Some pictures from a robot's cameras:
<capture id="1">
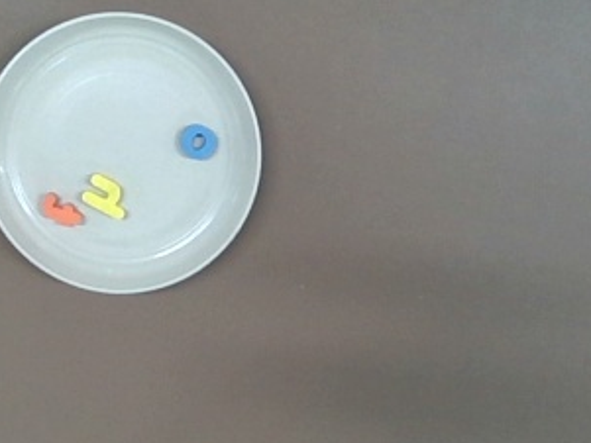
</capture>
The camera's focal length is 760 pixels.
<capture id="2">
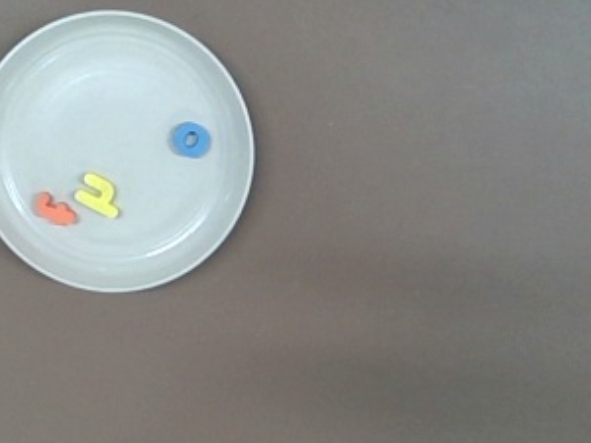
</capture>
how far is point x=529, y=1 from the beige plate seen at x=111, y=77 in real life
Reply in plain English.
Around 11.9 in.
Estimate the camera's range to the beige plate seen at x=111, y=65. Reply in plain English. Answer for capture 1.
Close to 20.6 in.
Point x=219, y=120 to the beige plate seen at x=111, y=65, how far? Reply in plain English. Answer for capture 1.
Somewhere around 3.4 in.
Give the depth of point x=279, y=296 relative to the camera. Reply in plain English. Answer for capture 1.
23.1 in or so.
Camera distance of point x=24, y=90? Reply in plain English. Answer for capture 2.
Its depth is about 20.2 in.
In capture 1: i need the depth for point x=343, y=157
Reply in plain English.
I'd estimate 22.6 in.
